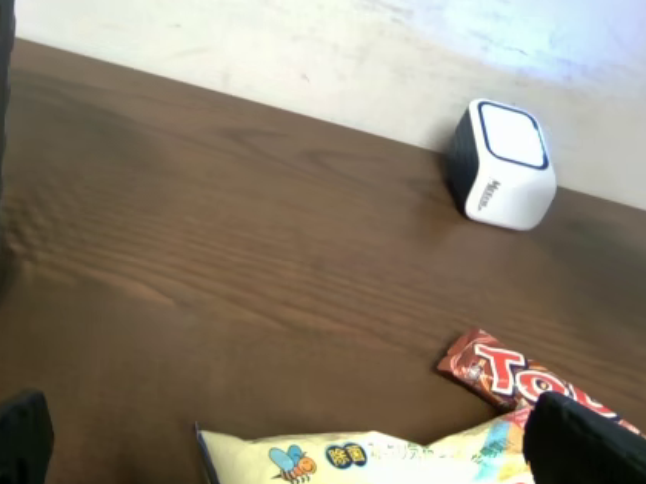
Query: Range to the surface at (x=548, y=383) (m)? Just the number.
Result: 0.33
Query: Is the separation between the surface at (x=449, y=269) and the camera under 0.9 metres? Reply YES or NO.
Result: YES
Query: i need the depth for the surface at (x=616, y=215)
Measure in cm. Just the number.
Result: 64
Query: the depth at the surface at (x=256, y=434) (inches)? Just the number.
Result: 10
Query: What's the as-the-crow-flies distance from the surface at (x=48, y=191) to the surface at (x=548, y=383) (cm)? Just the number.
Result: 36
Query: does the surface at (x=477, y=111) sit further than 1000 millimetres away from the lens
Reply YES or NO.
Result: NO
